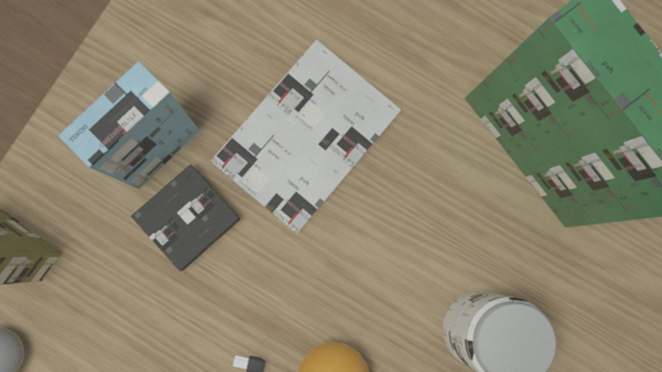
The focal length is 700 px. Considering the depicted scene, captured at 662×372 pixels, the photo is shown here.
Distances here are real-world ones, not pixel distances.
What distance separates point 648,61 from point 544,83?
96mm

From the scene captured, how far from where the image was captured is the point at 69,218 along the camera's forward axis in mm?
782

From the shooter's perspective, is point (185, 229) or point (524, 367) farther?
point (185, 229)

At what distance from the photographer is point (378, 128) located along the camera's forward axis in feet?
2.622

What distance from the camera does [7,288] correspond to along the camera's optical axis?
2.530 ft

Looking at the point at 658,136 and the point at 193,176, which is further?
the point at 193,176

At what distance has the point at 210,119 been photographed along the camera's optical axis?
2.627ft

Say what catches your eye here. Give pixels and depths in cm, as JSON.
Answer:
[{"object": "plug", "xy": [250, 363], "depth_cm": 76.3}, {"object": "jar", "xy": [499, 333], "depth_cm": 65.4}, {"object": "box", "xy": [185, 218], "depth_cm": 76.1}]

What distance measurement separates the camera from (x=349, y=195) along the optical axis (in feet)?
2.623

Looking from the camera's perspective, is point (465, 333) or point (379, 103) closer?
point (465, 333)

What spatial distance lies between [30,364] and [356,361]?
0.355m

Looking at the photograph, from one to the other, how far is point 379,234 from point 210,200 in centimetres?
19.3

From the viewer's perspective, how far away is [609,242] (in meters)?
0.808

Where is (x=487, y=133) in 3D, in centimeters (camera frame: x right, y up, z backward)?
(18.1, 6.1, -81.4)

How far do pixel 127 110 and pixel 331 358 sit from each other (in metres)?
0.319

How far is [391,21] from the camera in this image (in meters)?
0.823

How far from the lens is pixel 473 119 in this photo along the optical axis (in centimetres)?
81.5

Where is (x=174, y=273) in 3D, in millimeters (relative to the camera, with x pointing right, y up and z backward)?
(-174, -97, -781)
